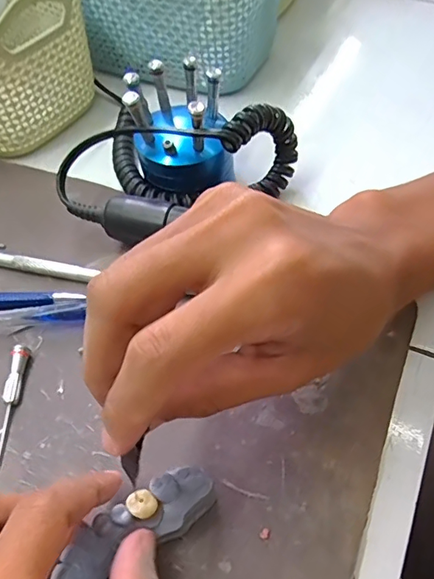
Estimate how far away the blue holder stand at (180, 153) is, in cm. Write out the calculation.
Endpoints: (188, 56), (188, 195)
Actual size ≈ 8.5 cm
Size in pixels = 195 - 56 = 139 px
Focal length ≈ 480 px
Depth = focal length · actual size / size in pixels = 480 · 8.5 / 139 = 29.4 cm
